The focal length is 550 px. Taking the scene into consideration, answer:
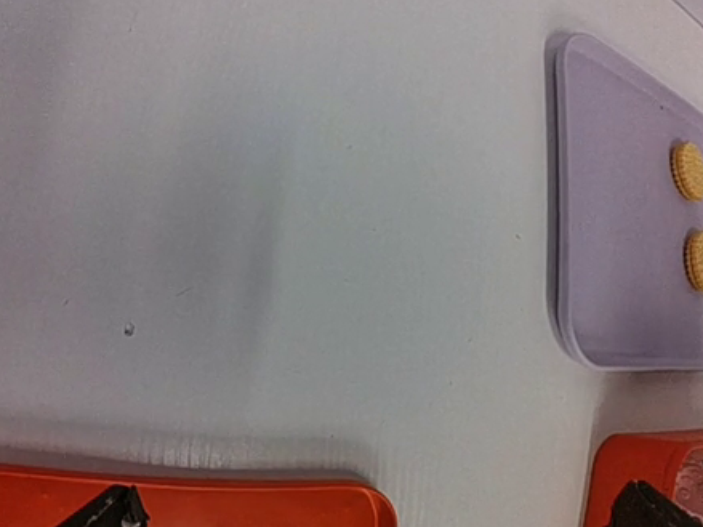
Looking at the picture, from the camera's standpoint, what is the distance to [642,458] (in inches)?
10.72

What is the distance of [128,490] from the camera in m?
0.093

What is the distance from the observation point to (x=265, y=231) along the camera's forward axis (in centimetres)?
22.2

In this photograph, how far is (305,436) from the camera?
8.65 inches

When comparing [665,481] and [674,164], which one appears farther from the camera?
[674,164]

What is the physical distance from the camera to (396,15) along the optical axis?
26.6 centimetres

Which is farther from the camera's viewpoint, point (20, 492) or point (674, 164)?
point (674, 164)

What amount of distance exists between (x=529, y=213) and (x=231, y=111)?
170 mm

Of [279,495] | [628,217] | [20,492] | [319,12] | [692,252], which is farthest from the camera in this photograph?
[692,252]

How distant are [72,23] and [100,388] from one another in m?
0.147

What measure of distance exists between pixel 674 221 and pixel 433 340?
24.6 centimetres

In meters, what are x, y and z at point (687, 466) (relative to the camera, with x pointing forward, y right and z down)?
(0.278, 0.207, 0.129)

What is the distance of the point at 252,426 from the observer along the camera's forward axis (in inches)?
8.29

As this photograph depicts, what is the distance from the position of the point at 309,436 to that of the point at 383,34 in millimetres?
196

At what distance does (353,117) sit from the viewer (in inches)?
9.71

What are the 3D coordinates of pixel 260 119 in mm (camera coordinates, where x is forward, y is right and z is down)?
(226, -39, -61)

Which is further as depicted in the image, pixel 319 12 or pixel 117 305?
pixel 319 12

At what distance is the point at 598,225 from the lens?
31.8 cm

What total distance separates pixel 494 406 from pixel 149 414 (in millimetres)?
168

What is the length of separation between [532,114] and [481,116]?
0.043 m

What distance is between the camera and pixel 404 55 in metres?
0.265

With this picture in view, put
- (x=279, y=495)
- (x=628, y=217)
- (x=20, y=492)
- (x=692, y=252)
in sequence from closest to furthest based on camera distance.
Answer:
(x=20, y=492) < (x=279, y=495) < (x=628, y=217) < (x=692, y=252)

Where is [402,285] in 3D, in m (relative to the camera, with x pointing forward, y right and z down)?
(0.249, 0.023, 0.010)
